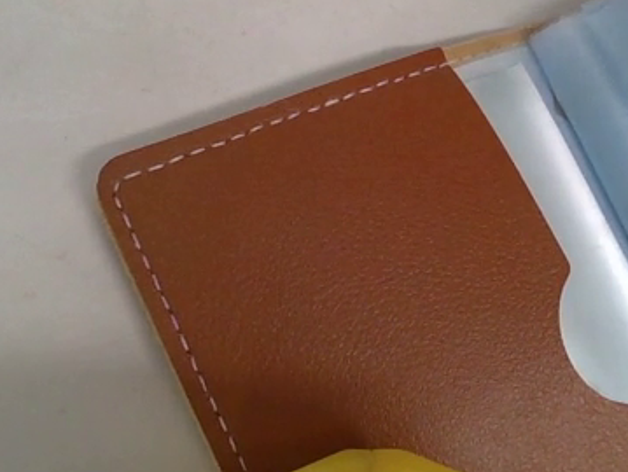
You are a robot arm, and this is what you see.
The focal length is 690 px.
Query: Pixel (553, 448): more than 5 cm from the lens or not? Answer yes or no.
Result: Yes
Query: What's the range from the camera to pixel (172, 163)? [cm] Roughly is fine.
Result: 10 cm
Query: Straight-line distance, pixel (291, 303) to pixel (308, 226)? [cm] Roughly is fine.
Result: 1 cm
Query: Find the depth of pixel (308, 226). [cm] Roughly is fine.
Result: 10 cm
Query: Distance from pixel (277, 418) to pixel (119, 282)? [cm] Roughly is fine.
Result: 3 cm
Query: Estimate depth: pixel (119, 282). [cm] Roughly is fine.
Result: 10 cm
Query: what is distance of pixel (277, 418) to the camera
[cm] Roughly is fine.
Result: 9 cm
